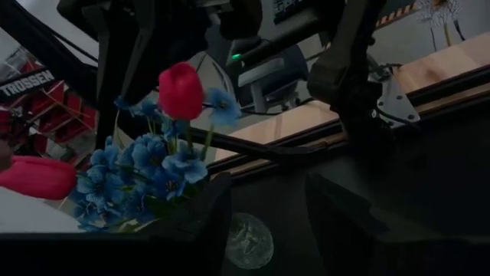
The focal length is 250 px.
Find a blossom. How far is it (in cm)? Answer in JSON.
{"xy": [225, 115], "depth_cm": 20.7}
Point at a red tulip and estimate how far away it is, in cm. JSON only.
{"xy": [181, 100], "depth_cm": 18.3}
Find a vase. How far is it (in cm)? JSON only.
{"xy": [250, 244], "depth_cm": 35.2}
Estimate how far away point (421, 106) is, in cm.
40.7
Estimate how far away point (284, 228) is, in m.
0.405
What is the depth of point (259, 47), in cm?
83.9
